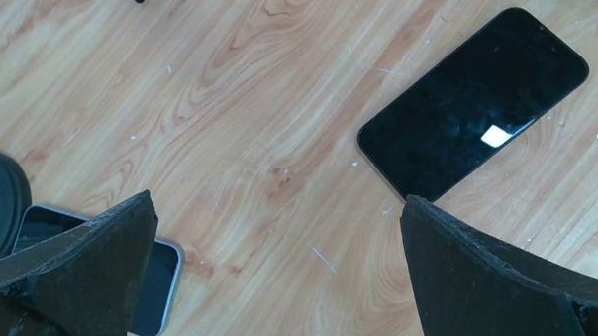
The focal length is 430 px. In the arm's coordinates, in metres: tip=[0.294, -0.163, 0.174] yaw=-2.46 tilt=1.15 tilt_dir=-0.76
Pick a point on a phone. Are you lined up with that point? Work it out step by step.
Phone: at (514, 69)
Where the gripper would land if lowered straight down: (342, 231)
Error right in the picture ≈ 0.121 m
Error up in the picture ≈ 0.106 m
Picture right, in the arm's axes = (cos(yaw), sin(yaw)) = (cos(-2.46), sin(-2.46)) = (-0.777, -0.630)
Picture up, in the arm's axes = (-sin(yaw), cos(yaw)) = (0.630, -0.777)
Move = error right × picture right + error up × picture up = 0.121 × (-0.777, -0.630) + 0.106 × (0.630, -0.777) = (-0.027, -0.159) m
Goal = tip + move = (0.294, -0.163) + (-0.027, -0.159) = (0.267, -0.322) m
Length of the move = √((-0.027)² + (-0.159)²) = 0.161 m
Lined up (within 0.02 m)? 0.161 ≥ 0.02, so no
